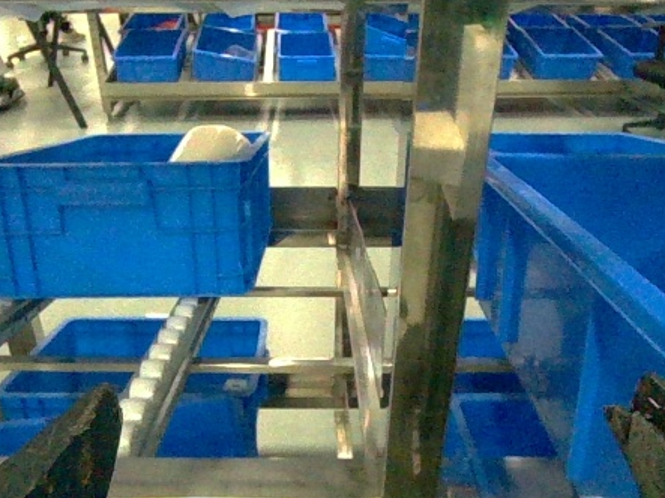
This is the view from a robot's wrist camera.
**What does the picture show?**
It shows metal shelving racks holding blue plastic bins, seen from between a gripper's dark fingers.

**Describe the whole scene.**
Blue plastic bins sit on metal racks, with a shiny metal post standing in the foreground. A bin on the left holds something white and rounded, and a sloping track of white rollers runs below it. More blue bins line a rack in the background, and dark gripper fingers show at the lower corners.

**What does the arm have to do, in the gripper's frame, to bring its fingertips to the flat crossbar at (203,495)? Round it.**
Left by 4 inches, down by 11 inches, forward by 8 inches.

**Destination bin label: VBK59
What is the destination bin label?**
VBK59

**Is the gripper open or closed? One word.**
Open

